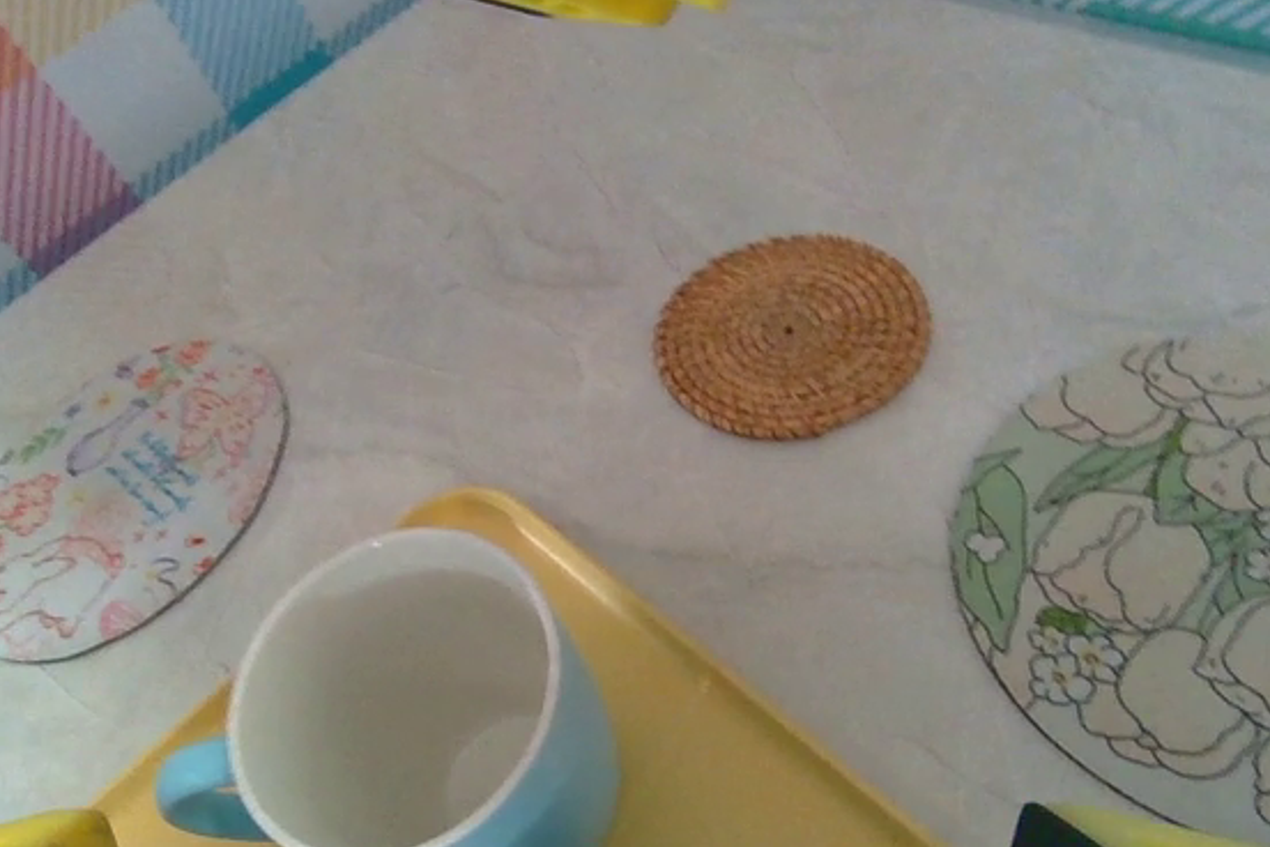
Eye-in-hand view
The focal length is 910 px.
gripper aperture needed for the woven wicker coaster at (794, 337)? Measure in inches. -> 4.2 in
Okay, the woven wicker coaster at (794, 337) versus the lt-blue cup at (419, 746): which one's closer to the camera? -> the lt-blue cup
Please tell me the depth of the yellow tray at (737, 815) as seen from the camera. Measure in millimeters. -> 269 mm
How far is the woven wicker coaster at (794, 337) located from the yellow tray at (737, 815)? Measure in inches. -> 7.5 in
